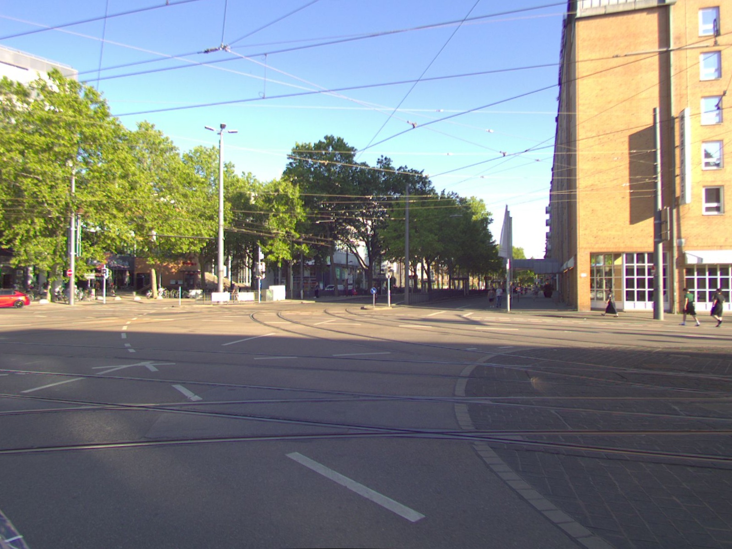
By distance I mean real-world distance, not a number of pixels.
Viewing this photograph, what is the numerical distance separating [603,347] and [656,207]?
2223cm

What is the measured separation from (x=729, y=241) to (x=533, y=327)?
18259 millimetres

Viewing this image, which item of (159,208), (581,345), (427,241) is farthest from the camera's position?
(159,208)

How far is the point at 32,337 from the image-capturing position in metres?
13.0

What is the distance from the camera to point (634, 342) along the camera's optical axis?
14007 millimetres

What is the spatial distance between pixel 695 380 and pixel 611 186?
26.1 metres

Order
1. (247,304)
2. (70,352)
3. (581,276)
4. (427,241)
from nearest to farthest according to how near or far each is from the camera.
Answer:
(70,352), (581,276), (247,304), (427,241)

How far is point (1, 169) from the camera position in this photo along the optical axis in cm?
3532

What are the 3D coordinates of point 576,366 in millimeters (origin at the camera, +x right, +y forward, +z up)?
(4229, 9500, -1800)

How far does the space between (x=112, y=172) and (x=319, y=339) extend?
1389 inches

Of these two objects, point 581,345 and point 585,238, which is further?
point 585,238

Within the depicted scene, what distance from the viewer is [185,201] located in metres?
54.5

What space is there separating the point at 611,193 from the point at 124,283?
73515mm

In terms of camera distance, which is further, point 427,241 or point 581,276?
point 427,241

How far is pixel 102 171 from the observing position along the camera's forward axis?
38781mm

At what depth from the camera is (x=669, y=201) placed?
99.0 feet

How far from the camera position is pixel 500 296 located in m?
38.9

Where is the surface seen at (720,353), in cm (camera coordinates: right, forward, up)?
(856, 1163, -186)

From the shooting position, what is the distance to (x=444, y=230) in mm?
50289

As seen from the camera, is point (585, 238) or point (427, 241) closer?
point (585, 238)

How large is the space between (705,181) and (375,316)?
22.3m

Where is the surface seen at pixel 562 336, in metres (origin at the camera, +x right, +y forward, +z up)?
(6.61, 15.87, -2.02)

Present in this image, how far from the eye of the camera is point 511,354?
10.9m
